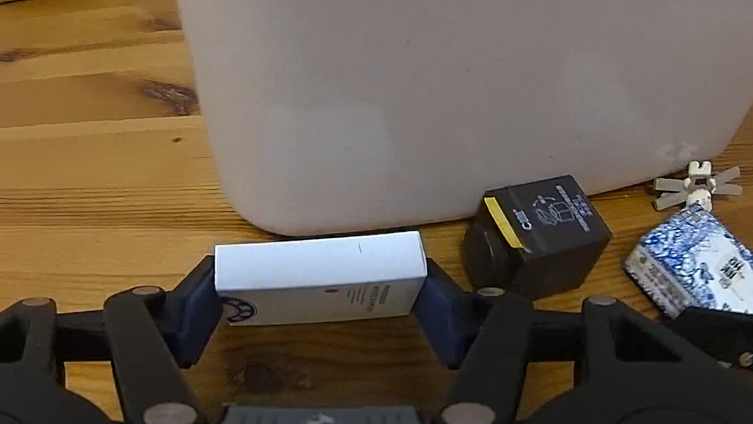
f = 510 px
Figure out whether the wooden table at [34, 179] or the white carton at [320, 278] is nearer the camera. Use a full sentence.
Looking at the white carton at [320, 278] and the wooden table at [34, 179], what sits nearer the lens is the white carton.
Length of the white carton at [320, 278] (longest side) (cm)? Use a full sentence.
The actual length of the white carton at [320, 278] is close to 5.3 cm.
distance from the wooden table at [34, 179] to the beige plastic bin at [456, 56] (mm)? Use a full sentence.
The wooden table at [34, 179] and the beige plastic bin at [456, 56] are 198 mm apart.
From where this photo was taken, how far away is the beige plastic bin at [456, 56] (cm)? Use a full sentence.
The estimated depth of the beige plastic bin at [456, 56] from the camera is 13.2 cm.
